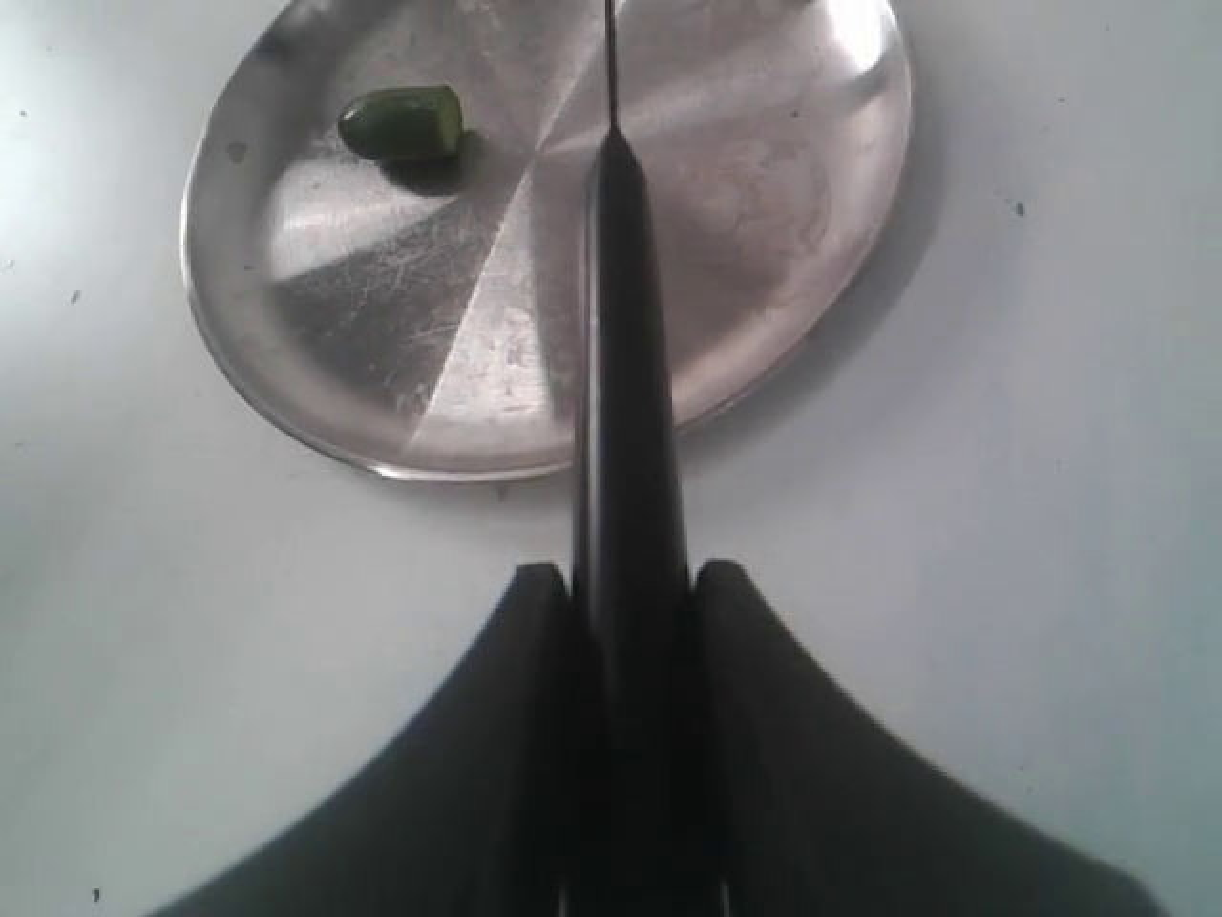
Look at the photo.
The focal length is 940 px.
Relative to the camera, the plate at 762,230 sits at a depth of 0.312 m.
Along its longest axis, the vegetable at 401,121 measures 0.046 m.
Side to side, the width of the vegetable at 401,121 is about 0.027 m.
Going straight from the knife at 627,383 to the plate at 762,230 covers 0.199 m.
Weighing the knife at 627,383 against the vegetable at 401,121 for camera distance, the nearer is the knife.
